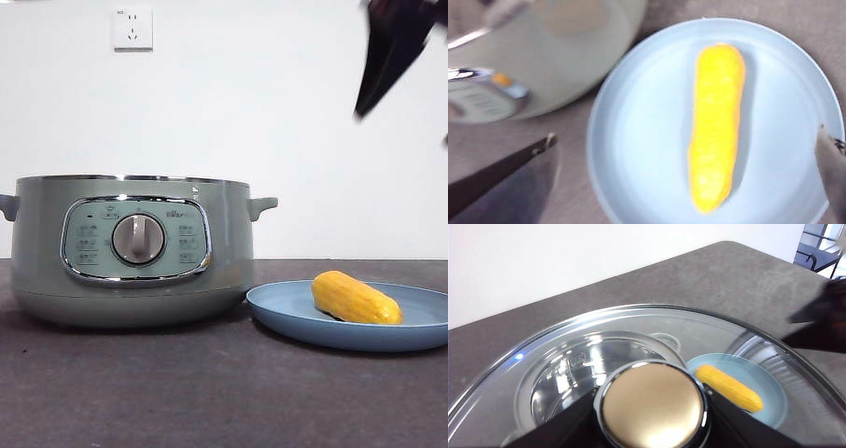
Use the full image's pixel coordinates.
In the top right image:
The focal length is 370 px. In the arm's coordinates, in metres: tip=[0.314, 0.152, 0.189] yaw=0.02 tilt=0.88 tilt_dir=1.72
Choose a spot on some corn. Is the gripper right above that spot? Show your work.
Corn: pixel (715, 125)
Spot straight below the gripper: (721, 213)
Gap right in the picture ≈ 0.000 m
Gap up in the picture ≈ 0.056 m
Picture right, in the arm's axes = (cos(yaw), sin(yaw)) = (cos(0.02), sin(0.02)) = (1.000, 0.020)
Picture up, in the arm's axes = (-sin(yaw), cos(yaw)) = (-0.020, 1.000)
Move = gap right × picture right + gap up × picture up = 0.000 × (1.000, 0.020) + 0.056 × (-0.020, 1.000) = (-0.001, 0.056) m
New position = tip + move = (0.314, 0.152) + (-0.001, 0.056) = (0.313, 0.208) m
Length of the move = √((-0.001)² + 0.056²) = 0.056 m
Lined up (within 0.02 m)? 0.056 ≥ 0.02, so no
